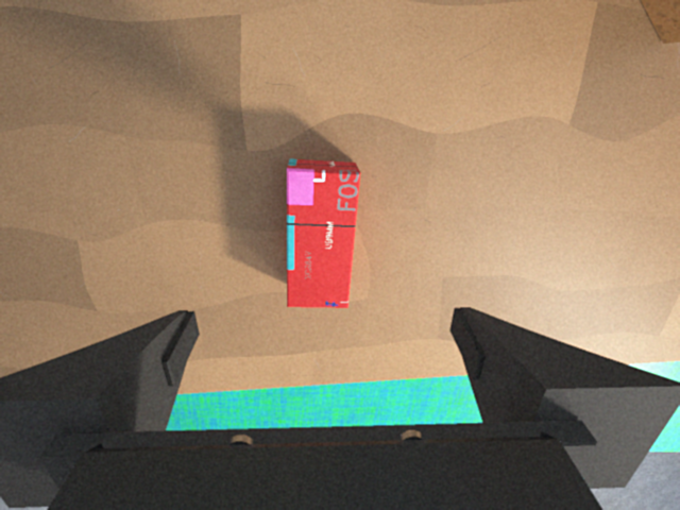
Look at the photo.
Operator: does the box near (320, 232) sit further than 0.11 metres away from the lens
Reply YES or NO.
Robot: YES
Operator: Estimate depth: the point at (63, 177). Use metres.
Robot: 0.153 metres
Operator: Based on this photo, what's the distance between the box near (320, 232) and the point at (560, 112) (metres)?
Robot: 0.117 metres
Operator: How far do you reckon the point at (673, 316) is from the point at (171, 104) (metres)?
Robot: 0.291 metres
